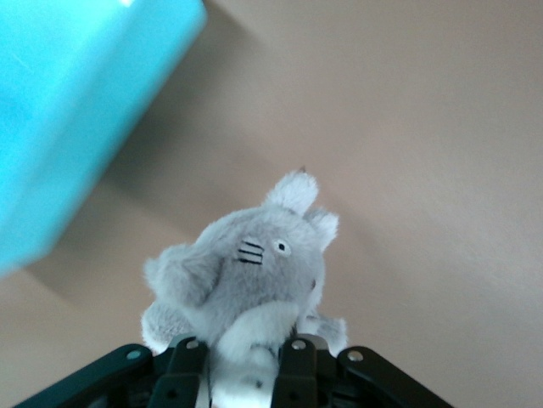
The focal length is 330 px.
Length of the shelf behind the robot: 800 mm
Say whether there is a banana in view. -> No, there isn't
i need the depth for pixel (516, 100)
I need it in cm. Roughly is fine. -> 26
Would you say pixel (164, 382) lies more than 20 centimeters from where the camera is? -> no
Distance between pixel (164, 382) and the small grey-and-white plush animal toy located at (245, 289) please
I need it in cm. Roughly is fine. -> 5
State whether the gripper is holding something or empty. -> Holding something
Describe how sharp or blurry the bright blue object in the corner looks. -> Blurry and out of focus
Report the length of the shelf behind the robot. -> The shelf behind the robot is 800 mm long.
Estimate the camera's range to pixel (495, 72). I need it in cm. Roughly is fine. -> 26
